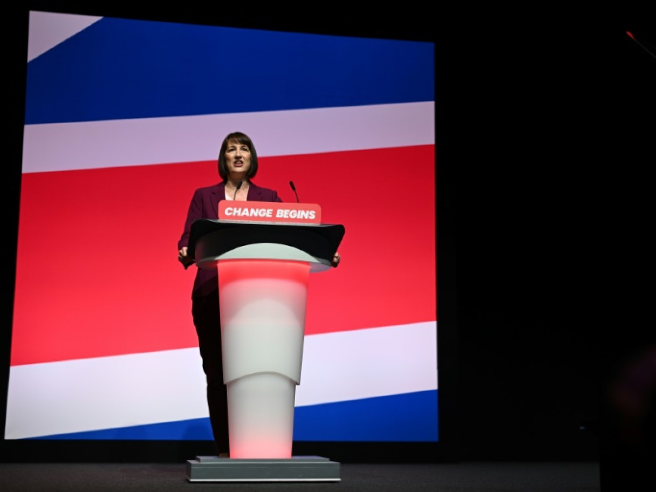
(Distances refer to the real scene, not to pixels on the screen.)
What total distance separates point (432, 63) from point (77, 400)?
2.34 meters

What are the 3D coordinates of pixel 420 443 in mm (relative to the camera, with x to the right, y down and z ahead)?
(431, 919, 3921)

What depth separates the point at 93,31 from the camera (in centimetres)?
400

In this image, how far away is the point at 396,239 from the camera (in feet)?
13.4

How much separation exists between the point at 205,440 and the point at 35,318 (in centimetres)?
94

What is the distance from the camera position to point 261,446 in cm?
259

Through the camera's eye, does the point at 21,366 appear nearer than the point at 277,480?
No

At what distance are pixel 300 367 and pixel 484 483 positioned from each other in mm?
764

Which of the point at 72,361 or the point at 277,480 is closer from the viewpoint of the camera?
the point at 277,480

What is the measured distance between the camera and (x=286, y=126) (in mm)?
4076

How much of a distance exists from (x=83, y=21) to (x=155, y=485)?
2373 mm

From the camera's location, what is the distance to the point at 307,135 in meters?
4.08

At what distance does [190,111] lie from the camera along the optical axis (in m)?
4.03

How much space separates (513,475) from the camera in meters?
3.23

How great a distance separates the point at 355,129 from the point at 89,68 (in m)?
1.29

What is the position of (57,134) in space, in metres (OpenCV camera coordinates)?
(-1.25, -0.52, 3.91)

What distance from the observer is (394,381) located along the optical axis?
395 centimetres

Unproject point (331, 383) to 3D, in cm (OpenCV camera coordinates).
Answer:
(2, 64, 391)

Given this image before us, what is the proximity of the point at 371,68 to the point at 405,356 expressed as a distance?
1428 millimetres

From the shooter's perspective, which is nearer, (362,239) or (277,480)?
(277,480)

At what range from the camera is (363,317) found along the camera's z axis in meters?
3.98
